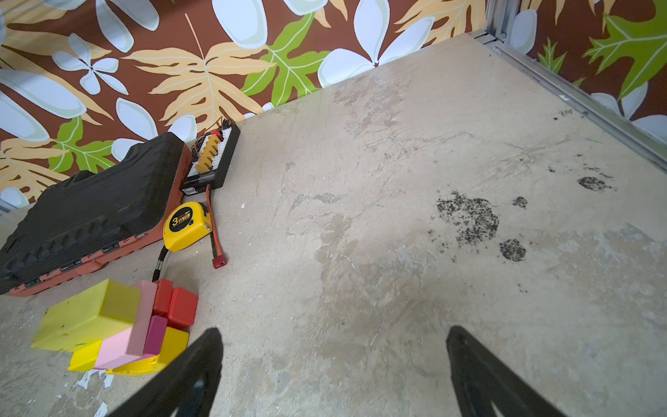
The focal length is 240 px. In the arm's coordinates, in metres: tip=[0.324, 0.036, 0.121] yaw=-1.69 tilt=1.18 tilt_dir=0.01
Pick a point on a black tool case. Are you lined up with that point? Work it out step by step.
Black tool case: at (90, 202)
Going straight down, the gripper lands at: (375, 374)
Gap right in the image ~ -0.379 m
Gap up in the image ~ 0.203 m
Image right, in the arm's axes = (cos(yaw), sin(yaw)) = (cos(-1.69), sin(-1.69)) = (-0.119, -0.993)
Image up, in the arm's axes = (-sin(yaw), cos(yaw)) = (0.993, -0.119)
Move = gap right * image right + gap up * image up = -0.379 * (-0.119, -0.993) + 0.203 * (0.993, -0.119) = (0.247, 0.352) m
Goal = tip + move = (0.324, 0.036) + (0.247, 0.352) = (0.571, 0.388) m
Distance to move = sqrt(0.247**2 + 0.352**2) = 0.430 m
Lined up (within 0.02 m)? 0.430 >= 0.02, so no
